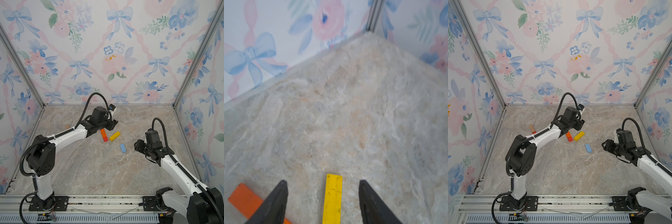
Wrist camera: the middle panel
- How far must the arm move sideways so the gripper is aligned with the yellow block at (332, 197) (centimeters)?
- 1.5 cm to the right or so.
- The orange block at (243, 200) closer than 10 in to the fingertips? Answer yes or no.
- yes
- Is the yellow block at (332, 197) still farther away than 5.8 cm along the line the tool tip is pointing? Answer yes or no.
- yes
